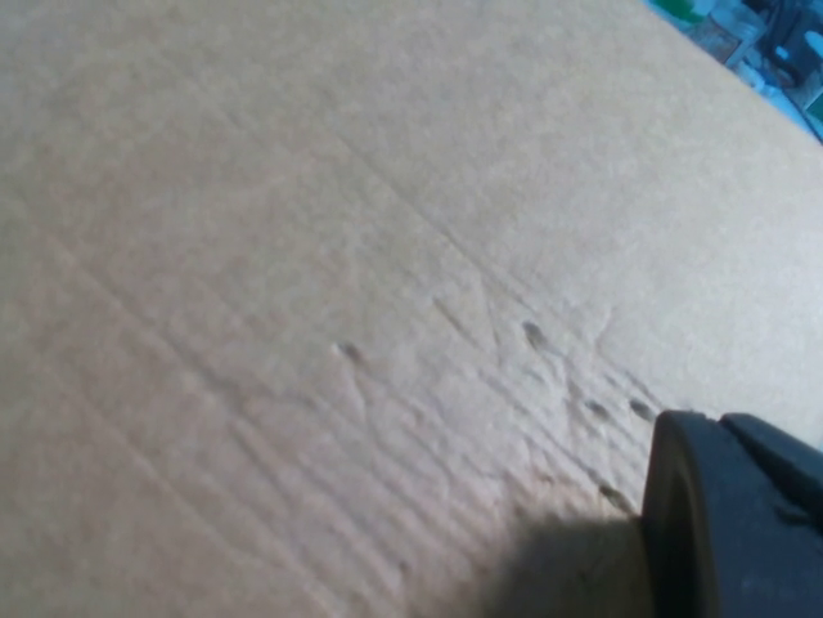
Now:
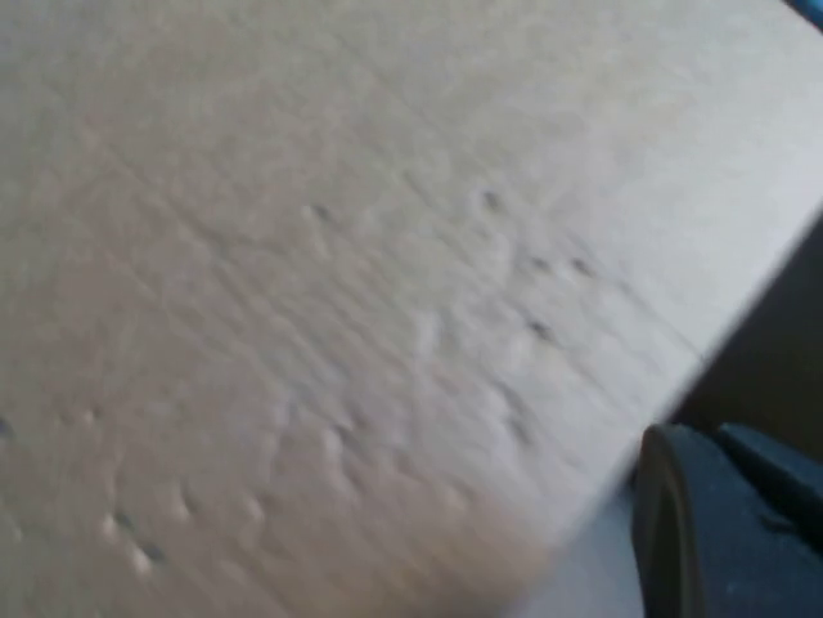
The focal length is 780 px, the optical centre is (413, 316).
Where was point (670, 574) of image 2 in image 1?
on the gripper
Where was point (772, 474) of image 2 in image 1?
on the gripper
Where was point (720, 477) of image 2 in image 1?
on the gripper
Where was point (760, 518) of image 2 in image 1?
on the gripper
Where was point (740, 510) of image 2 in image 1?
on the gripper
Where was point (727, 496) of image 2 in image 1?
on the gripper
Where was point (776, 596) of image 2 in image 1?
on the gripper
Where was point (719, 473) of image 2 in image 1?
on the gripper
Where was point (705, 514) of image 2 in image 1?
on the gripper
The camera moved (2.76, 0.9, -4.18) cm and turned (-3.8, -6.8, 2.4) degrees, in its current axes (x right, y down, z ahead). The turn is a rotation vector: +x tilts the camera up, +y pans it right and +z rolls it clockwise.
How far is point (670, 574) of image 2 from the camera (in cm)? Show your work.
In image 1: it moves with the camera, so can't triangulate
Depth: about 10.0 cm
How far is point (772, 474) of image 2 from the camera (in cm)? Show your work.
In image 1: it moves with the camera, so can't triangulate
Depth: about 9.9 cm
